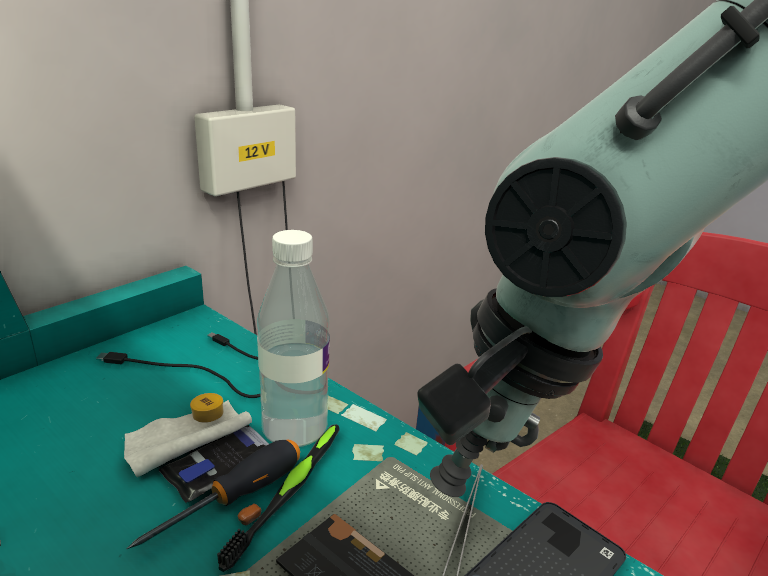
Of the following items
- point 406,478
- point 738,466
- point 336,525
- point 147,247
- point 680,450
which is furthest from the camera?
point 680,450

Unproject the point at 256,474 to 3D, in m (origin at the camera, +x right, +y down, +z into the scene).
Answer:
(-0.107, 0.156, 0.499)

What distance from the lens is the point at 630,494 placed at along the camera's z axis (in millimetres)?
987

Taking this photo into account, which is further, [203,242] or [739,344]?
[739,344]

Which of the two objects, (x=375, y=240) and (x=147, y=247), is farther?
(x=375, y=240)

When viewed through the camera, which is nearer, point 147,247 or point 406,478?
point 406,478

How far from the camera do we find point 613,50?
1643 millimetres

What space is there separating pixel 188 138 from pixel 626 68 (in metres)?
1.464

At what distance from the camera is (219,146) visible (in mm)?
748

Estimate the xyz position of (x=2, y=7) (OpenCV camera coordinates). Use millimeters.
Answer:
(-358, -263, 559)

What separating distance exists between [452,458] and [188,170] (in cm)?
55.6

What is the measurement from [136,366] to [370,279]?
21.56 inches

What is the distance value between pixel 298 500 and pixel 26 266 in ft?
1.334

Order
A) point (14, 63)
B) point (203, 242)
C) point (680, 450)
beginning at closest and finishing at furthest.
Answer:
point (14, 63) < point (203, 242) < point (680, 450)

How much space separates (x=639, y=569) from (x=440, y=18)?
2.977 feet

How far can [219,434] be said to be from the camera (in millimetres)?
544

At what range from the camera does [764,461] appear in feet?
3.217

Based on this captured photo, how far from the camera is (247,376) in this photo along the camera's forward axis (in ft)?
2.162

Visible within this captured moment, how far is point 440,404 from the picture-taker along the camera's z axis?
250 millimetres

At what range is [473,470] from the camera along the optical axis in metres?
0.547

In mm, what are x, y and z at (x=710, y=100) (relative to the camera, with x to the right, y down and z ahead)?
(98, -56, 179)

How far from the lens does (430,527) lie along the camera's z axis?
48.3 cm

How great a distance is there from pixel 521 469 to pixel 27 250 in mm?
804
